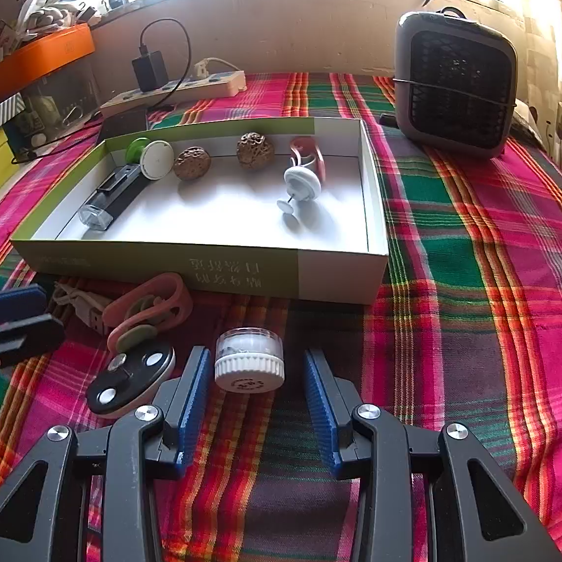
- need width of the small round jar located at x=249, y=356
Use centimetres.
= 2.5
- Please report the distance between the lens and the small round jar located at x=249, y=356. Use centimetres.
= 10.7
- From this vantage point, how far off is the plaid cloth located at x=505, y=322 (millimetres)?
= 118
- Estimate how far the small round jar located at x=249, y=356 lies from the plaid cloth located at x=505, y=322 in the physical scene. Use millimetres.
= 136
